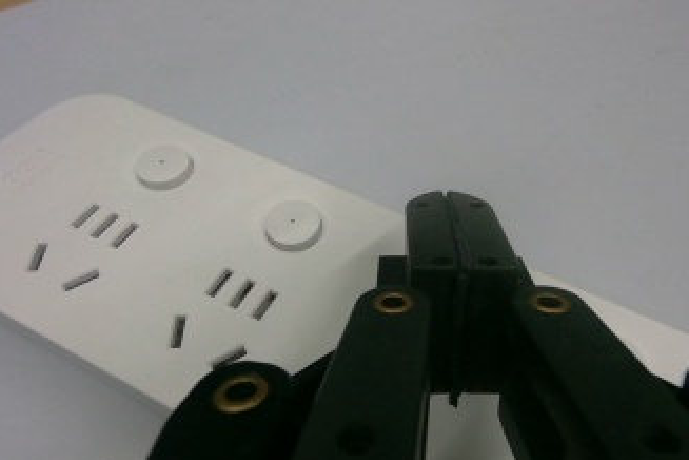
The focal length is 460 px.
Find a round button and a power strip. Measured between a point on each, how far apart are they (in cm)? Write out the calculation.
Round button: at (293, 224), depth ≈ 12.0 cm
Power strip: at (180, 258), depth ≈ 11.4 cm
Offset across the image ≈ 2.9 cm
Depth offset = 12.0 - 11.4 = 0.6 cm
Distance = √(offset across the image² + depth offset²) = √(2.9² + 0.6²) = 3.0 cm
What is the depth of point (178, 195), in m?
0.125
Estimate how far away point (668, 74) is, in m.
0.220
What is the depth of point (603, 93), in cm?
20.9
